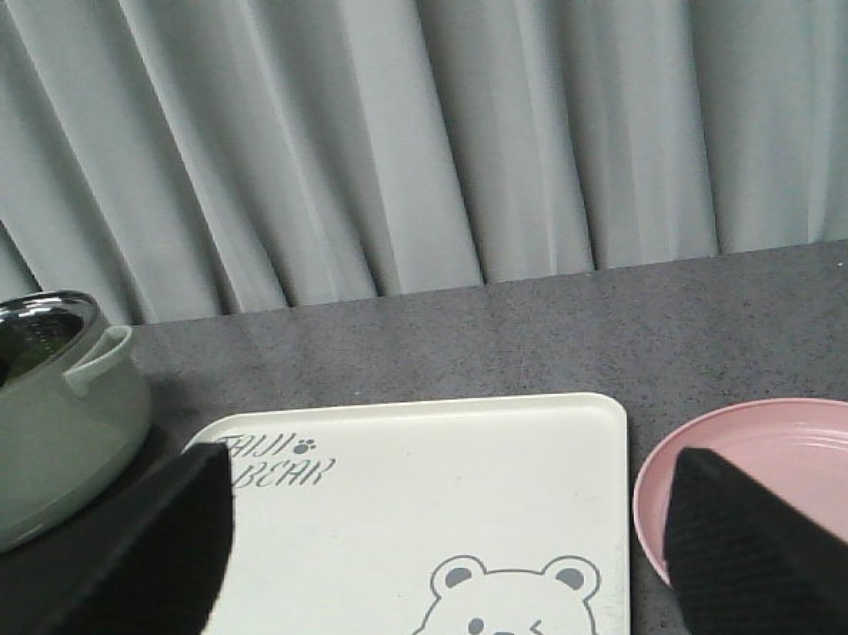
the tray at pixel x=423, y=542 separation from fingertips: 37.8 cm.
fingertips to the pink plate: 41.8 cm.
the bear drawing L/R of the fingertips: Right.
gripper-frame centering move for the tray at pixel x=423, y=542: Left by 2.0 cm / down by 24.1 cm.
